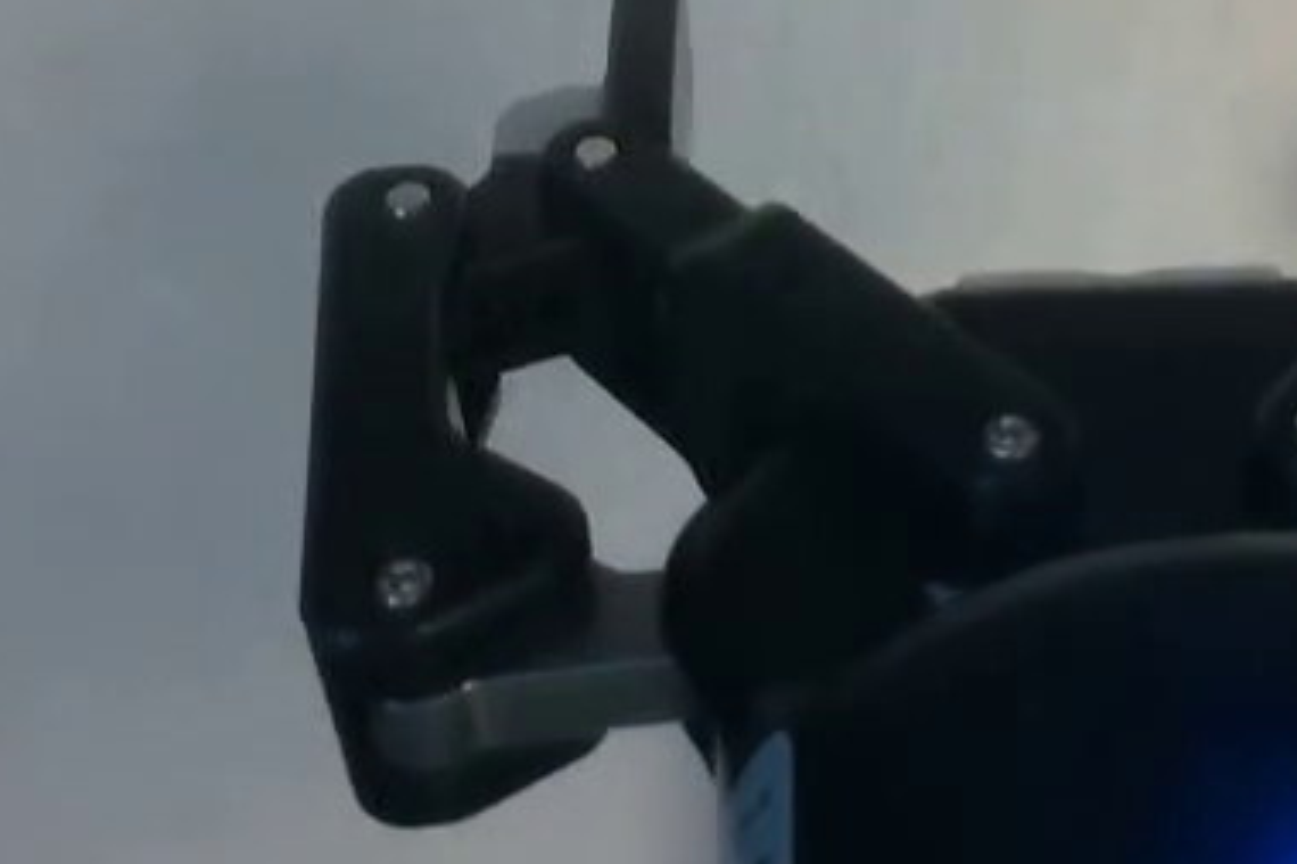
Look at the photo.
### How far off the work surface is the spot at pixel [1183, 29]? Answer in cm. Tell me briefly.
Its height is 0.0 centimetres.

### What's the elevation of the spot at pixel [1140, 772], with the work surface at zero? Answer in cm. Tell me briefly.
Its height is 26.4 centimetres.

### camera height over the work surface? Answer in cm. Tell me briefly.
The camera is at 34.2 centimetres.

